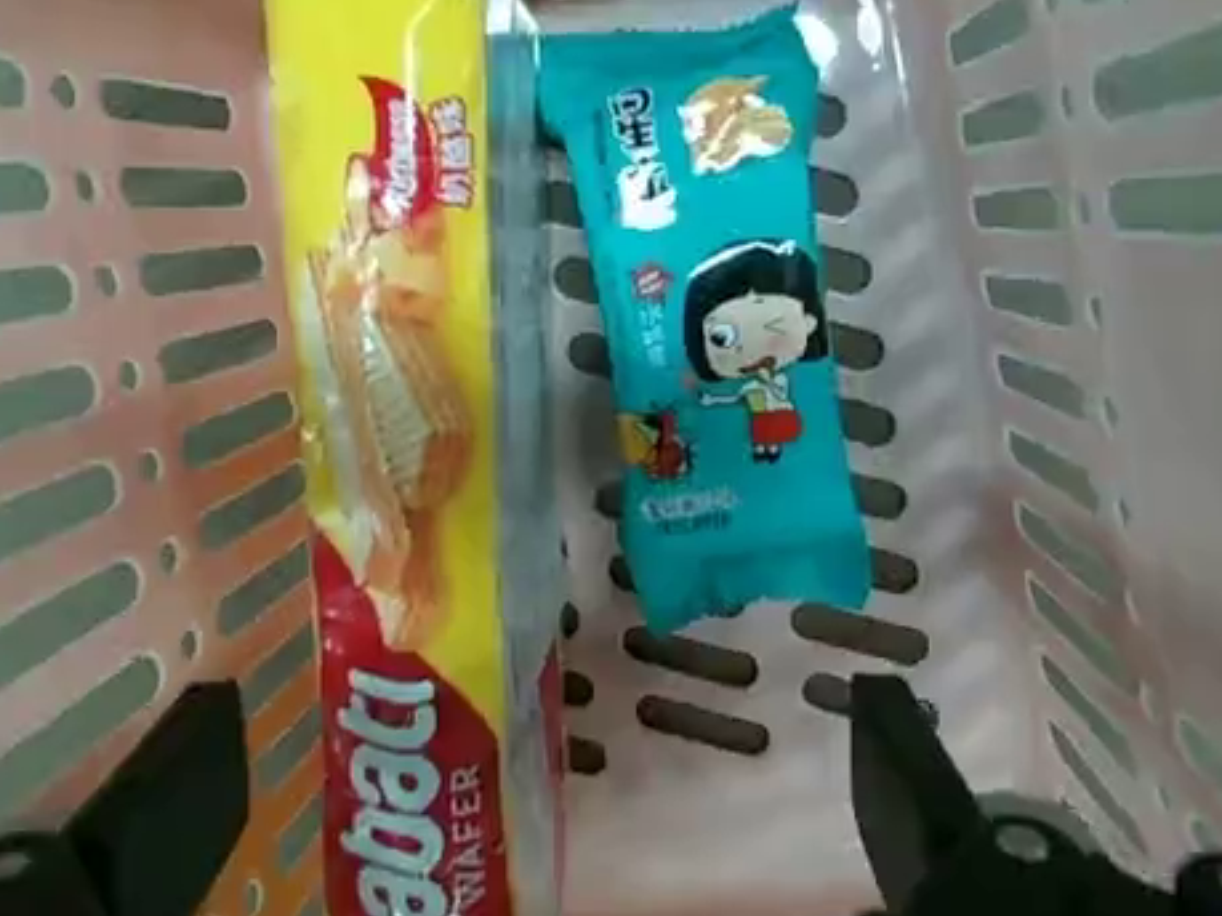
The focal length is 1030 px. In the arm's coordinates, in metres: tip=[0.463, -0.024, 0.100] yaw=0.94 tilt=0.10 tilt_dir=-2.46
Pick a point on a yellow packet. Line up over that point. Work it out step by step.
Yellow packet: pixel (400, 483)
Going straight down, the gripper lands at: (616, 512)
Gap right in the image: about -0.023 m
Gap up in the image: about 0.031 m
Image right, in the arm's axes = (cos(yaw), sin(yaw)) = (cos(0.94), sin(0.94)) = (0.590, 0.808)
Image up, in the arm's axes = (-sin(yaw), cos(yaw)) = (-0.808, 0.590)
Move = gap right * image right + gap up * image up = -0.023 * (0.590, 0.808) + 0.031 * (-0.808, 0.590) = (-0.039, 0.000) m
Target = tip + move = (0.463, -0.024) + (-0.039, 0.000) = (0.424, -0.024) m
Length of the move = sqrt((-0.039)^2 + 0.000^2) = 0.039 m
Lined up already (within 0.02 m)? 0.039 >= 0.02, so no
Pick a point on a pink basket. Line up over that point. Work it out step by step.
Pink basket: pixel (1, 30)
Going straight down, the gripper lands at: (616, 512)
Gap right in the image: about -0.087 m
Gap up in the image: about 0.101 m
Image right, in the arm's axes = (cos(yaw), sin(yaw)) = (cos(0.94), sin(0.94)) = (0.590, 0.808)
Image up, in the arm's axes = (-sin(yaw), cos(yaw)) = (-0.808, 0.590)
Move = gap right * image right + gap up * image up = -0.087 * (0.590, 0.808) + 0.101 * (-0.808, 0.590) = (-0.133, -0.011) m
Target = tip + move = (0.463, -0.024) + (-0.133, -0.011) = (0.330, -0.035) m
Length of the move = sqrt((-0.133)^2 + (-0.011)^2) = 0.133 m
Lined up already (within 0.02 m)? 0.133 >= 0.02, so no
